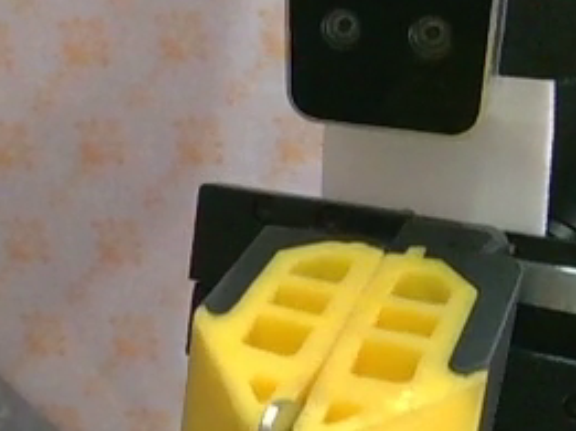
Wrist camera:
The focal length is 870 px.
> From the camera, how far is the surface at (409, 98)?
18.3 cm.
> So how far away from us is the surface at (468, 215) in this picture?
20.5 cm.
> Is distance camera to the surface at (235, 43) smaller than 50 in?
Yes.
